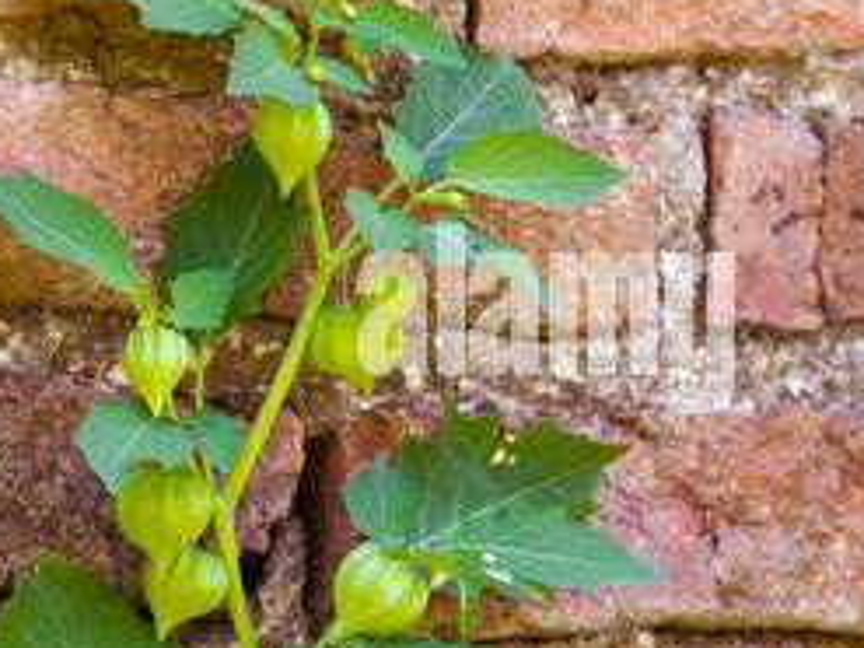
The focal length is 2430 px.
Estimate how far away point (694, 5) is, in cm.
92.5
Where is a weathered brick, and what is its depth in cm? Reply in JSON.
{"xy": [732, 523], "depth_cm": 91.8}
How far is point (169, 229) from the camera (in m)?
0.858
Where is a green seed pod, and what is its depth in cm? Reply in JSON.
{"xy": [292, 138], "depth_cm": 83.3}
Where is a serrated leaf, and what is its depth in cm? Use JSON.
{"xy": [501, 502], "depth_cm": 85.6}
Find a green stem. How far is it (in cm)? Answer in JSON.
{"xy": [229, 544], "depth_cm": 84.3}
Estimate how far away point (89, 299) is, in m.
0.879
